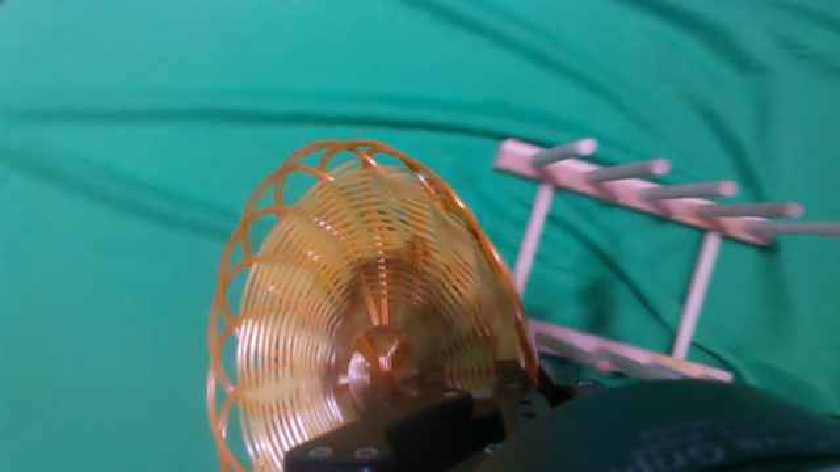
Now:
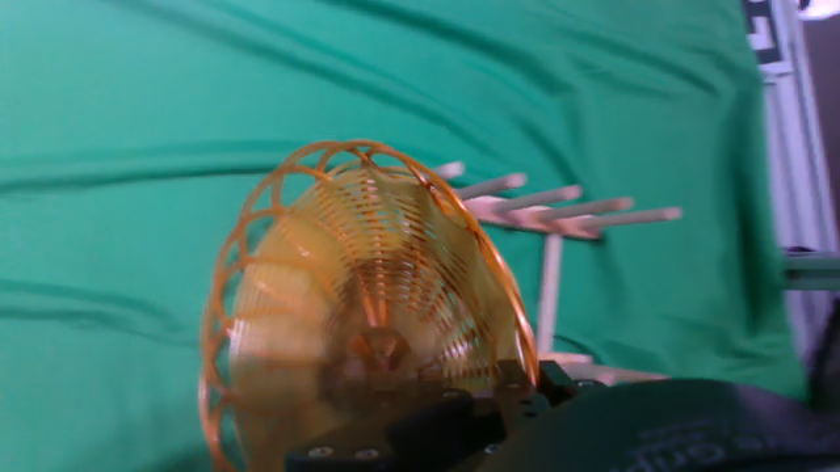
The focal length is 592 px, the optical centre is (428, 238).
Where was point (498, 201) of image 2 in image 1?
[647, 186]
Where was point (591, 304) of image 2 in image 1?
[744, 317]
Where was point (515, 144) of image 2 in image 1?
[684, 126]
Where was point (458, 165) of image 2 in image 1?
[591, 143]
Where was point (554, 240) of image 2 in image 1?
[712, 240]
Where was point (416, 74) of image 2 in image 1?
[583, 39]
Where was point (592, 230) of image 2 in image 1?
[760, 234]
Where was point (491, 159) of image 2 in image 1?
[653, 139]
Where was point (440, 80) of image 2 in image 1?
[609, 48]
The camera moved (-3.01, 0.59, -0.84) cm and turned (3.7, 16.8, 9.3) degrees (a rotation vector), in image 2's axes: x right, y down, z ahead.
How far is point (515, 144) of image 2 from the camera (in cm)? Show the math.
Match in image 1: (684, 126)
Lens distortion: small
Without the rotation = (684, 126) rotated by (-3.7, -16.8, -9.3) degrees = (479, 149)
Disparity in x = 479 − 515 = -36 px
Pixels from centre = 479 − 428 = 51 px
Depth = (focal length × move right − pixels from centre × move ahead) / disparity = (592 × (-3.01) − 51 × (-0.84)) / (-36) = (-1781.92 − (-42.84)) / (-36) = -1739.08 / (-36) = 48.3 cm
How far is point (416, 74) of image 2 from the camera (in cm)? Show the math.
Match in image 1: (583, 39)
Lens distortion: small
Without the rotation = (583, 39) rotated by (-3.7, -16.8, -9.3) degrees = (376, 78)
Disparity in x = 376 − 416 = -40 px
Pixels from centre = 376 − 428 = -52 px
Depth = (focal length × move right − pixels from centre × move ahead) / disparity = (592 × (-3.01) − (-52) × (-0.84)) / (-40) = (-1781.92 − 43.68) / (-40) = -1825.6 / (-40) = 45.6 cm
